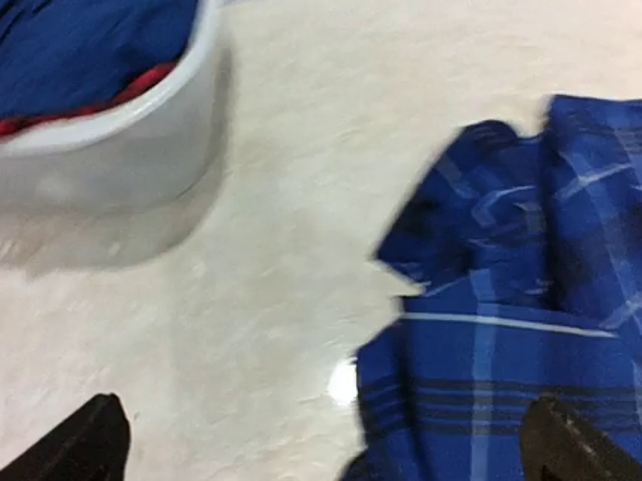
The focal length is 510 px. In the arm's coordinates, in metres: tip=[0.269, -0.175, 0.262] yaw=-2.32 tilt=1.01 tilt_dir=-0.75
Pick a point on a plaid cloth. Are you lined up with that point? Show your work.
Plaid cloth: at (608, 263)
Going straight down, the gripper lands at: (325, 454)
Error right in the image ≈ 0.207 m
Error up in the image ≈ 0.115 m
Image right, in the arm's axes = (cos(yaw), sin(yaw)) = (cos(-2.32), sin(-2.32)) = (-0.681, -0.732)
Image up, in the arm's axes = (-sin(yaw), cos(yaw)) = (0.732, -0.681)
Move = error right × image right + error up × image up = 0.207 × (-0.681, -0.732) + 0.115 × (0.732, -0.681) = (-0.057, -0.230) m
New position = tip + move = (0.269, -0.175) + (-0.057, -0.230) = (0.212, -0.405) m
Length of the move = √((-0.057)² + (-0.230)²) = 0.237 m
Lined up (within 0.02 m)? 0.237 ≥ 0.02, so no
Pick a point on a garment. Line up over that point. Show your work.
Garment: at (44, 42)
Going straight down, the gripper lands at: (325, 454)
Error right in the image ≈ -0.243 m
Error up in the image ≈ 0.297 m
Image right, in the arm's axes = (cos(yaw), sin(yaw)) = (cos(-2.32), sin(-2.32)) = (-0.681, -0.732)
Image up, in the arm's axes = (-sin(yaw), cos(yaw)) = (0.732, -0.681)
Move = error right × image right + error up × image up = -0.243 × (-0.681, -0.732) + 0.297 × (0.732, -0.681) = (0.383, -0.024) m
New position = tip + move = (0.269, -0.175) + (0.383, -0.024) = (0.652, -0.199) m
Length of the move = √(0.383² + (-0.024)²) = 0.384 m
Lined up before the move (within 0.02 m)? 0.384 ≥ 0.02, so no
